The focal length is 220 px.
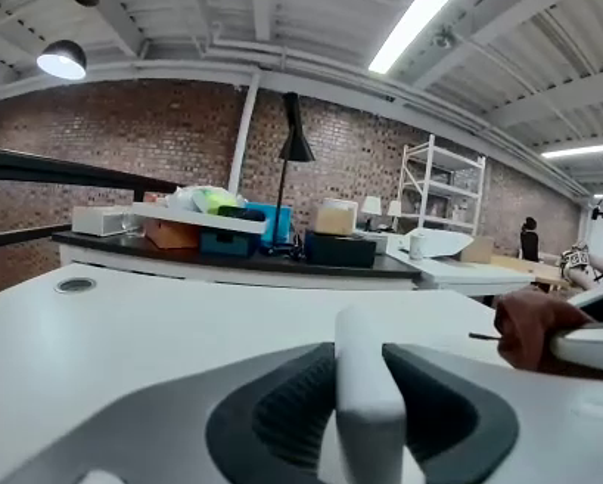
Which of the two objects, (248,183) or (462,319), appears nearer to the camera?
(462,319)

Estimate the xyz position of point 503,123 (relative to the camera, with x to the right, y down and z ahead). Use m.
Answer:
(2.838, -1.764, 2.154)

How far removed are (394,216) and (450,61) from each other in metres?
1.779

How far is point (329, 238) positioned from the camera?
2.103 ft

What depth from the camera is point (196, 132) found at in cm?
260.4

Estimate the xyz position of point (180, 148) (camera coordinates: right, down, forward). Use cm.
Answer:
(-155.5, -115.1, 261.9)

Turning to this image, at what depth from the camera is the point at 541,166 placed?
259.0cm

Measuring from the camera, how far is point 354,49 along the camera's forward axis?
211.5 cm

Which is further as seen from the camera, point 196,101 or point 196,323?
point 196,101

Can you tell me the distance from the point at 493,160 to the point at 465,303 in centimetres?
408.6

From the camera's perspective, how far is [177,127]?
257.7cm

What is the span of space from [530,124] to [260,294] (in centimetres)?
434.9

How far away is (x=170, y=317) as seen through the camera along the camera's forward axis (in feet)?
0.872

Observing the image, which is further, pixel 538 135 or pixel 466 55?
pixel 538 135

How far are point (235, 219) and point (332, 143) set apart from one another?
8.000 feet

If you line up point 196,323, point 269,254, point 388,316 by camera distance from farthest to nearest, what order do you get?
point 269,254 → point 388,316 → point 196,323

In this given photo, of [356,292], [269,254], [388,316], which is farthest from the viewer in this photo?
[269,254]

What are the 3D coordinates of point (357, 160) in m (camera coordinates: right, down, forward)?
(0.699, -1.066, 2.703)

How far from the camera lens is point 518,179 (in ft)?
9.453

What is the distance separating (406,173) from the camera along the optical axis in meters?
2.679

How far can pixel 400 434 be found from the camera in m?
0.070

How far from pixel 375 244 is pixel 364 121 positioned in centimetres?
261.0

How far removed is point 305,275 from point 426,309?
0.336m
